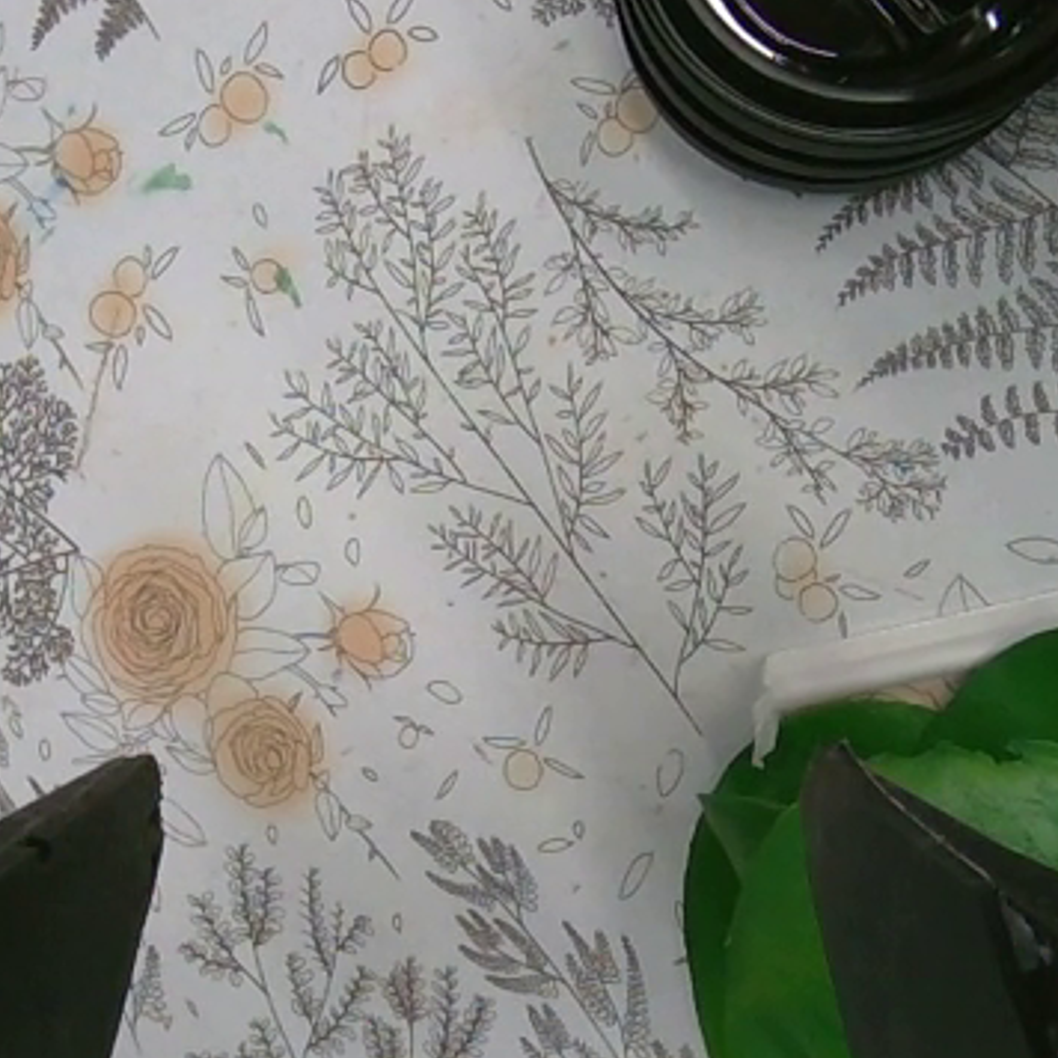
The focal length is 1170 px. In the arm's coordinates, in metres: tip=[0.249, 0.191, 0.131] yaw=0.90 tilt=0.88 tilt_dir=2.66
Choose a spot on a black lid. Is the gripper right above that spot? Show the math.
Black lid: pixel (818, 43)
Spot straight below the gripper: (608, 711)
Offset right in the image ≈ 0.044 m
Offset up in the image ≈ 0.123 m
Image right, in the arm's axes = (cos(yaw), sin(yaw)) = (cos(0.90), sin(0.90)) = (0.622, 0.783)
Image up, in the arm's axes = (-sin(yaw), cos(yaw)) = (-0.783, 0.622)
Move = offset right × image right + offset up × image up = 0.044 × (0.622, 0.783) + 0.123 × (-0.783, 0.622) = (-0.069, 0.111) m
Target = tip + move = (0.249, 0.191) + (-0.069, 0.111) = (0.180, 0.302) m
Distance to move = √((-0.069)² + 0.111²) = 0.131 m
Lined up (within 0.02 m)? 0.131 ≥ 0.02, so no
